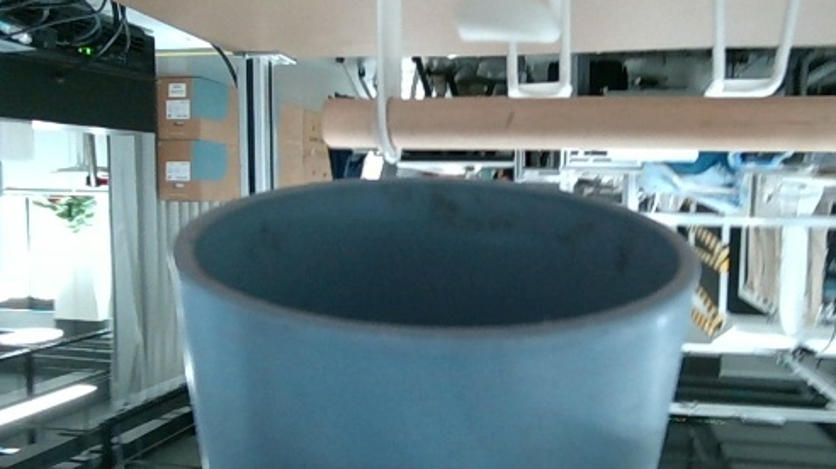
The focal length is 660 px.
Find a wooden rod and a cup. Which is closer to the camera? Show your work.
Wooden rod: pixel (444, 124), depth ≈ 17.3 cm
Cup: pixel (434, 364), depth ≈ 8.0 cm
Comparison: 8.0 < 17.3
Closer to the camera: cup
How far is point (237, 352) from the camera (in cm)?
8.6
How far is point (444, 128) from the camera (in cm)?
17.3
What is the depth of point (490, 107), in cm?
17.2
